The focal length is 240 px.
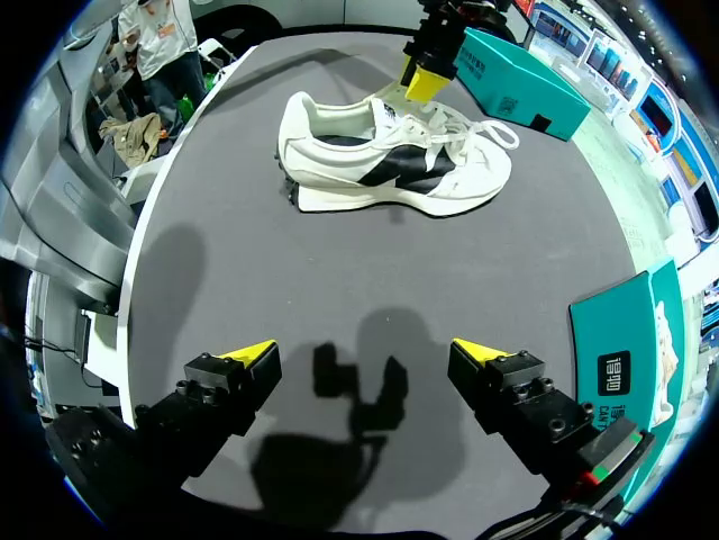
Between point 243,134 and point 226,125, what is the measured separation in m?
0.067

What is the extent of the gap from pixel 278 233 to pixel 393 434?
24.5 cm

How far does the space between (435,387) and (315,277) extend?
16.5 cm

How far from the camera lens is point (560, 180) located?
13.11 inches

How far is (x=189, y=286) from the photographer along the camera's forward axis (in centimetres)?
22.6

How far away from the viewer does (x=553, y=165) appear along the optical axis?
34.9 centimetres

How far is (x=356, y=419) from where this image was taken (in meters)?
0.187

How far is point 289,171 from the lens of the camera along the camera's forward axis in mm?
221

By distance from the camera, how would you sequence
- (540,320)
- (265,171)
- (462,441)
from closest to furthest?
(462,441) → (540,320) → (265,171)

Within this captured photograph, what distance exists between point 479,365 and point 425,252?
18.4 centimetres

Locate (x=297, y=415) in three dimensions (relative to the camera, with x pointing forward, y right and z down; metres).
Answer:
(0.185, -0.064, 0.149)

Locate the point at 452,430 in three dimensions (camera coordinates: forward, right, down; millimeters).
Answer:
(183, 88, 173)

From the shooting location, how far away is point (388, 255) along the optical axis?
9.94 inches

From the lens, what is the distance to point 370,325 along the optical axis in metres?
0.223

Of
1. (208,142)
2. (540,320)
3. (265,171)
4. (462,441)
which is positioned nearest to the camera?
(462,441)

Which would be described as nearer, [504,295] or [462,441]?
[462,441]

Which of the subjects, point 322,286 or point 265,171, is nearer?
point 322,286

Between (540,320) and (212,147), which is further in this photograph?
(212,147)

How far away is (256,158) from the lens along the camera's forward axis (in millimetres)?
302

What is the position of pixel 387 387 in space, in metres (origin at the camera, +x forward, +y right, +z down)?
(0.201, 0.021, 0.121)

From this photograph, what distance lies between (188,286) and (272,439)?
0.639 feet

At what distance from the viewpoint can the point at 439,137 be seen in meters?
0.207

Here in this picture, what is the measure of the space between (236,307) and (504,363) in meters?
0.240
